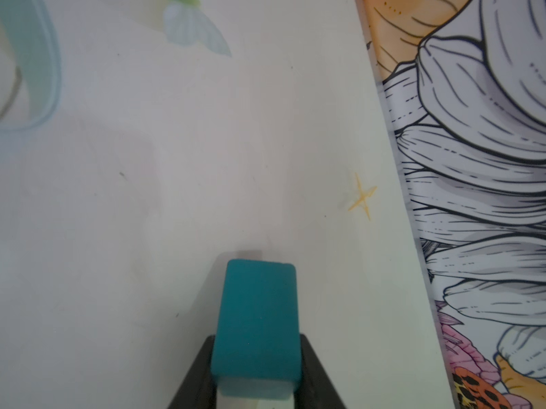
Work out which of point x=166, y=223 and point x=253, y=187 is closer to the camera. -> point x=166, y=223
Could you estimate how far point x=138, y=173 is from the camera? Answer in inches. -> ~4 inches
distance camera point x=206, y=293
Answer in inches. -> ~4 inches
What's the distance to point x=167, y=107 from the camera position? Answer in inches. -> ~4 inches
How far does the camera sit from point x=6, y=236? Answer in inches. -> ~3 inches
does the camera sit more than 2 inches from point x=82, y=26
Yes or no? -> yes
